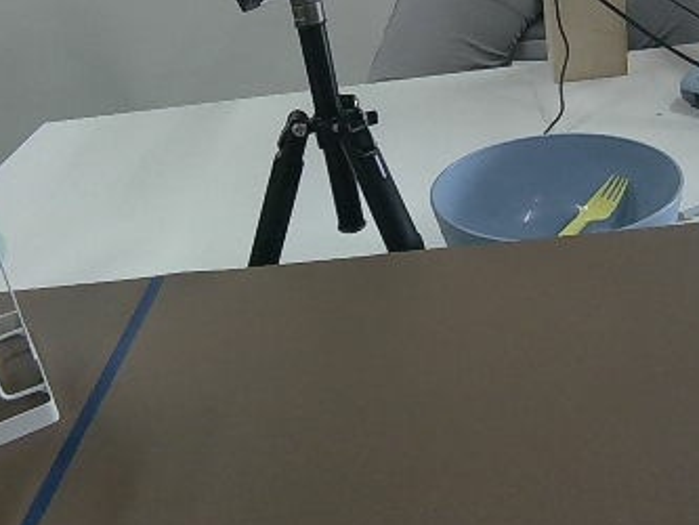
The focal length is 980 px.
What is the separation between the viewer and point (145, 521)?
0.495 meters

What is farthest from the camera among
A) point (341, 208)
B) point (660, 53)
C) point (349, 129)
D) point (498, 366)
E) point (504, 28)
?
point (504, 28)

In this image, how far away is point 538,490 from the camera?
46.7cm

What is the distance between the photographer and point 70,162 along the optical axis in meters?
1.240

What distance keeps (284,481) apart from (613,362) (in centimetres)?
19.2

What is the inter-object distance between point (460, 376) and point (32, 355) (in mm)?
280

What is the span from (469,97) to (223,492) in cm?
80.8

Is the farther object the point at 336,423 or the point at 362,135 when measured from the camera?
the point at 362,135

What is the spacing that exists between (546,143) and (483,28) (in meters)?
0.688

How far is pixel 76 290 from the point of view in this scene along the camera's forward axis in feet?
2.353

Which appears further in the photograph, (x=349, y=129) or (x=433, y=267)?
(x=349, y=129)

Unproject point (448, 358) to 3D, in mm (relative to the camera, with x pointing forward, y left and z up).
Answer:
(571, -58, -55)

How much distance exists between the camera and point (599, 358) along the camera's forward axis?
0.547m

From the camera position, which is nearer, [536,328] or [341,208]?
[536,328]

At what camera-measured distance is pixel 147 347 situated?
63.3 centimetres

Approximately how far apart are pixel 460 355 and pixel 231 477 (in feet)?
0.489

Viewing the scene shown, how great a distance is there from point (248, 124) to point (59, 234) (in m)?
0.312

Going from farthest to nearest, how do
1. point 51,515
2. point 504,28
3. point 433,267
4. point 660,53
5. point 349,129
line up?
point 504,28, point 660,53, point 349,129, point 433,267, point 51,515

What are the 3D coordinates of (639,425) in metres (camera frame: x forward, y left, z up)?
(0.494, -0.146, -0.082)

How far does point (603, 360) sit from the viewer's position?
0.544 meters

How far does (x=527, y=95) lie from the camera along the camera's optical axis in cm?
118.7

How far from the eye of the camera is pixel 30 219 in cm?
110.6

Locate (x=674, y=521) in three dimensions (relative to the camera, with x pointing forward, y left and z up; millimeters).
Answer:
(436, -145, -115)
